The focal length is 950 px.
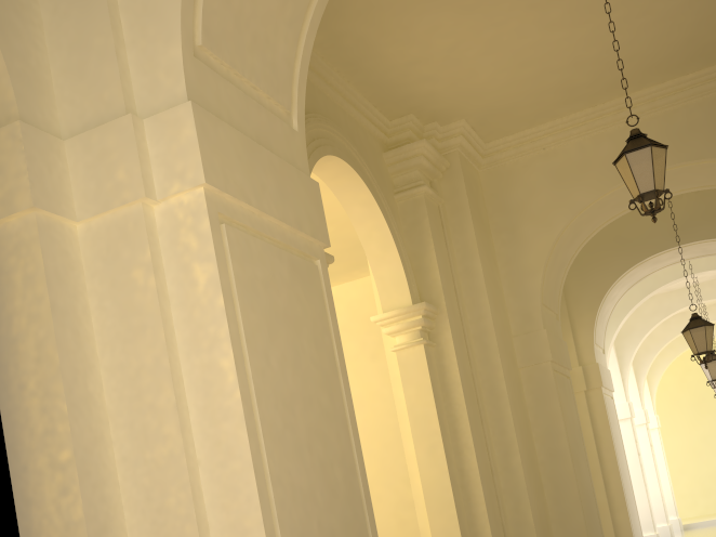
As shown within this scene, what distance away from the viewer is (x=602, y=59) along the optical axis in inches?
452

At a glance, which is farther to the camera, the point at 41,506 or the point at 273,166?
the point at 273,166

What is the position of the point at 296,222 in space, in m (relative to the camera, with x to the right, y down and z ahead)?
(-0.36, -0.26, 5.69)

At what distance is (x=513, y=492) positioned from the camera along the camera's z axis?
1134cm

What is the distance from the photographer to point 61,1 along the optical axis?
5.23 meters

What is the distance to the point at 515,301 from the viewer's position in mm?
12828

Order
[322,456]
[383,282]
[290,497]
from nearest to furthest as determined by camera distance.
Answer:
[290,497] → [322,456] → [383,282]

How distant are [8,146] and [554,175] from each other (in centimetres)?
928

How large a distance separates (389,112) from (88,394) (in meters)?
7.71

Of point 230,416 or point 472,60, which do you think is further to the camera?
point 472,60

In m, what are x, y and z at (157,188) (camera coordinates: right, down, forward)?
(-1.00, -0.38, 4.88)

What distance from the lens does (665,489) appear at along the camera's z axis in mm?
31290

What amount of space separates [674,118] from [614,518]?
7.08 m

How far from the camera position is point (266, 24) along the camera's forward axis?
584 centimetres

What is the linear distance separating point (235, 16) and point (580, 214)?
8.25m

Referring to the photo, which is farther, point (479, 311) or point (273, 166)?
point (479, 311)

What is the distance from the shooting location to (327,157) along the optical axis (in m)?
9.89

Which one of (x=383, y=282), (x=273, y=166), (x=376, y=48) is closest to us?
(x=273, y=166)

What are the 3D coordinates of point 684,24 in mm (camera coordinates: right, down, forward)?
(3573, -2613, 11061)

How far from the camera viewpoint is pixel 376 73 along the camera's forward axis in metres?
10.8

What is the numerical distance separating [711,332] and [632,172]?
6.61m

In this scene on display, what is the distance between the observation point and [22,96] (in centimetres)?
489

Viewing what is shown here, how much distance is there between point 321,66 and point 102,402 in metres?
6.23
